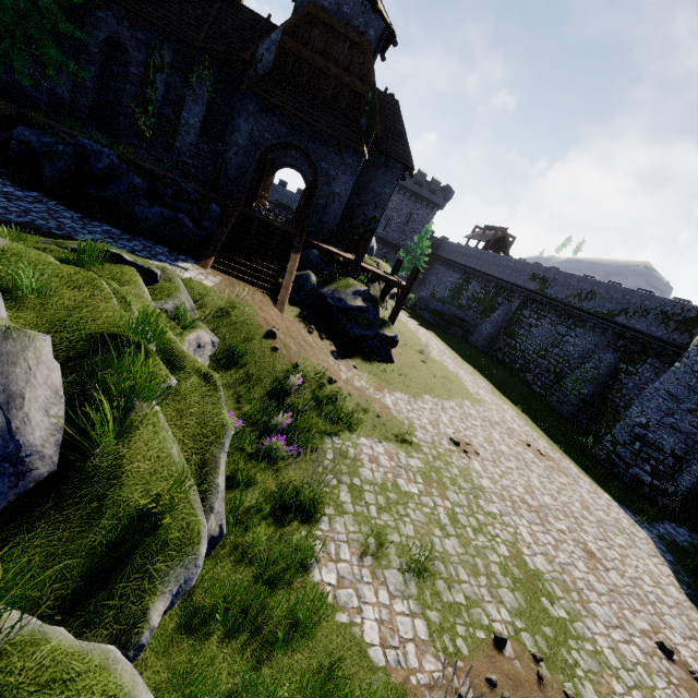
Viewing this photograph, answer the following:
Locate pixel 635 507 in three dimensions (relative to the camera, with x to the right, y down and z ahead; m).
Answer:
(13.11, 7.26, 15.98)

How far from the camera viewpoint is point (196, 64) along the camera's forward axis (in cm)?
1752

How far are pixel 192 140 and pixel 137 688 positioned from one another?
22086 mm

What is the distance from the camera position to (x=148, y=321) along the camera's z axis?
528 centimetres

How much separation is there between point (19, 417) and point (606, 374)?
31.3 m

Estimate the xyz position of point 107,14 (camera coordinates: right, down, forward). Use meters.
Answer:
(-11.40, -15.77, 16.47)

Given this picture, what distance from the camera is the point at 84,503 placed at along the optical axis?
12.8ft

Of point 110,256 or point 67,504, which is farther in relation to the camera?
point 110,256

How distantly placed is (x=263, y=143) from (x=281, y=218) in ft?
39.0

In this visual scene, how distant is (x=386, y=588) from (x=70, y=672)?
196 inches

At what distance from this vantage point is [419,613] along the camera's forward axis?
20.1ft

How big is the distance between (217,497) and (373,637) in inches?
128

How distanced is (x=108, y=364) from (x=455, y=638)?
281 inches

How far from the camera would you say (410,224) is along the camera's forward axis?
5397 centimetres

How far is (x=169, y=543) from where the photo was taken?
419cm

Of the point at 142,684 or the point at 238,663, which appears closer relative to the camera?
the point at 142,684

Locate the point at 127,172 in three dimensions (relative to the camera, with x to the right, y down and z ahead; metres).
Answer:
(-8.33, -6.61, 13.10)

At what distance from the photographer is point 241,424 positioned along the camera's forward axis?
822 centimetres

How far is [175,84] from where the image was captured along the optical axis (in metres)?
17.8

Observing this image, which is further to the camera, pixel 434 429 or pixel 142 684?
pixel 434 429

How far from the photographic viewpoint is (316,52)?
15875 millimetres

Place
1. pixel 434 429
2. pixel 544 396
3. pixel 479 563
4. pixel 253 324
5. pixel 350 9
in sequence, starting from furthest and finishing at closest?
1. pixel 544 396
2. pixel 350 9
3. pixel 434 429
4. pixel 253 324
5. pixel 479 563

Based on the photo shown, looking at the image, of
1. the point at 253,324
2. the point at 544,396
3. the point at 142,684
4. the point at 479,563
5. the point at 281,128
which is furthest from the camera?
the point at 544,396
